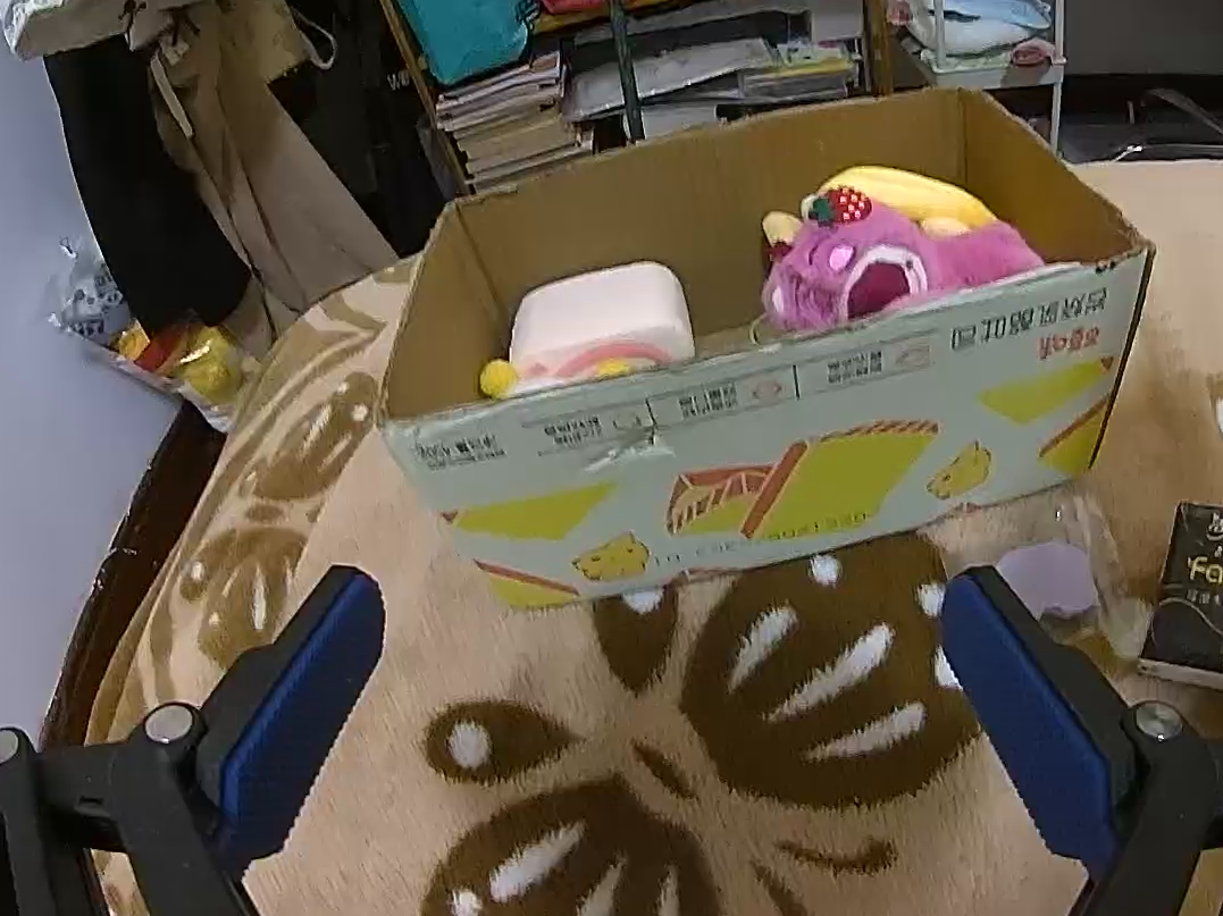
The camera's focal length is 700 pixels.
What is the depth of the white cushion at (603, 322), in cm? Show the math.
Real size ≈ 7.9 cm
Opposite edges: (510, 341), (688, 306)
Apparent size = √((688 - 510)² + (341 - 306)²) = 181 px
Distance from the camera = focal length × real size / apparent size = 700 × 7.9 / 181 = 30.6 cm
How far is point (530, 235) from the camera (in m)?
0.310
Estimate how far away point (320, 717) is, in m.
0.079
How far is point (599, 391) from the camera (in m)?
0.183
